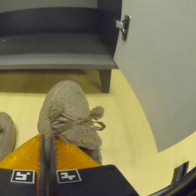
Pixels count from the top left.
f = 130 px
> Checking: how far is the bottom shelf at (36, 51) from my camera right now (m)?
0.280 m
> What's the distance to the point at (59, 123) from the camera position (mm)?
148 mm
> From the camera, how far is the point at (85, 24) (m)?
0.415 m
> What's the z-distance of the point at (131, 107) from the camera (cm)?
39.4 cm
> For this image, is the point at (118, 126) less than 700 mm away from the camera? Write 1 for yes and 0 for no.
1
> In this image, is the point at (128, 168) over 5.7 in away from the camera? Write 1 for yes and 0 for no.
1
